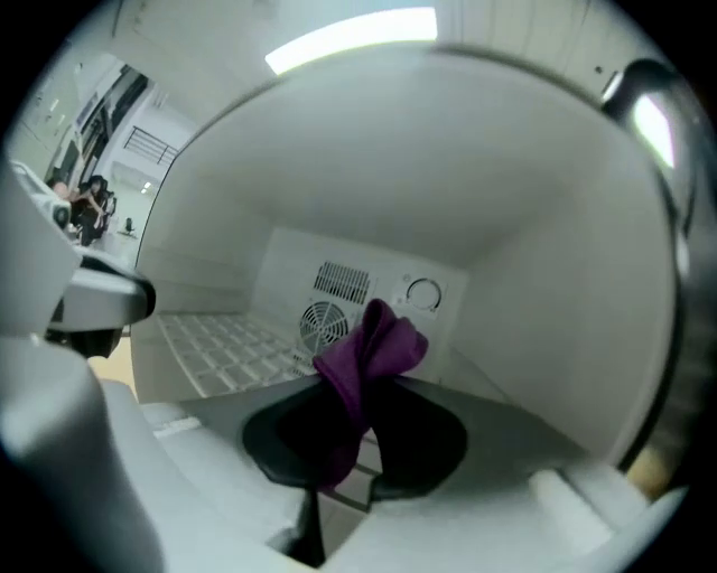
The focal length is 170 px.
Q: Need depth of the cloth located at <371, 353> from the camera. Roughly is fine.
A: Somewhere near 10 centimeters.
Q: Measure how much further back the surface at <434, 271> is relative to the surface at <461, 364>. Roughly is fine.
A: 6 centimeters farther.
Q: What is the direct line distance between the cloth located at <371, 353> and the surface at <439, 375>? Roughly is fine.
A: That's roughly 15 centimeters.
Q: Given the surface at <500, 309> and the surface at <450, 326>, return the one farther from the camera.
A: Looks like the surface at <450, 326>.
